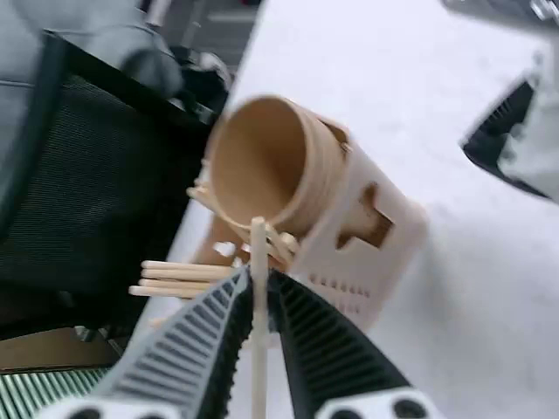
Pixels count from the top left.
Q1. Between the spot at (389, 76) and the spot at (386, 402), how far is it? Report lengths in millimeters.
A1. 375 millimeters

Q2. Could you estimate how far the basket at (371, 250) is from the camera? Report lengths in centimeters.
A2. 28.9 centimeters

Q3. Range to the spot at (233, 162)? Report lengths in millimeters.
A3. 238 millimeters

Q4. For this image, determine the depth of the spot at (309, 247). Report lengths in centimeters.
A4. 22.1 centimeters

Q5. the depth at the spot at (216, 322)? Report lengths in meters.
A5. 0.101 meters

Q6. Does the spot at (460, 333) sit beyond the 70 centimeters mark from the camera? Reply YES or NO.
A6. NO

